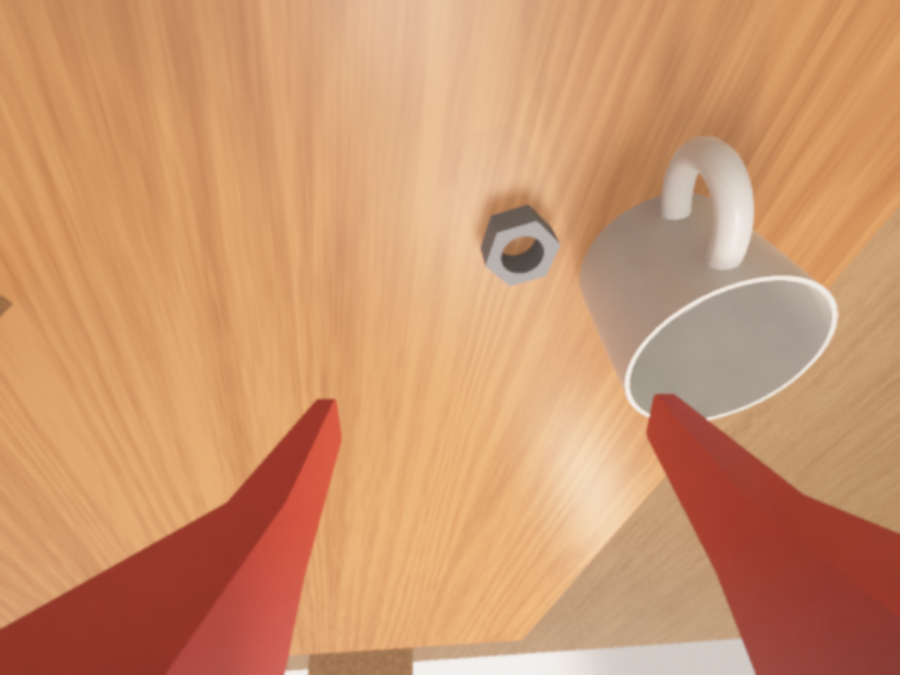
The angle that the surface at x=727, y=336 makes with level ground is 88°.
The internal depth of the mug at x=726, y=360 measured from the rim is 5.4 centimeters.
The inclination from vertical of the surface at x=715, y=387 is 1°.
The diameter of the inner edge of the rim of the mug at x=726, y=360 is 6.7 centimeters.
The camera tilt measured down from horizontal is 47°.
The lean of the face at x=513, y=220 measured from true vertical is 1°.
